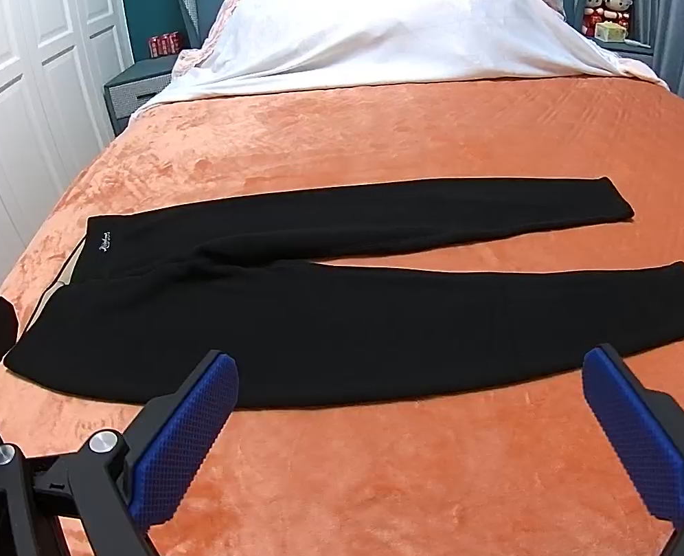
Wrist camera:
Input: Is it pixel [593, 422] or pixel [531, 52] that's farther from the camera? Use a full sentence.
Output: Comparing pixel [593, 422] with pixel [531, 52], the object at greater depth is pixel [531, 52].
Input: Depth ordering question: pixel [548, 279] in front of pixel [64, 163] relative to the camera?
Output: yes
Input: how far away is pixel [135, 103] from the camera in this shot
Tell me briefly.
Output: The camera depth at pixel [135, 103] is 167.9 cm.
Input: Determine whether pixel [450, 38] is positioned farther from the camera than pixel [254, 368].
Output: yes
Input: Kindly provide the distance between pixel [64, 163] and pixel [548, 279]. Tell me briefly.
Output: Straight-line distance, pixel [64, 163] to pixel [548, 279]: 173.3 cm.
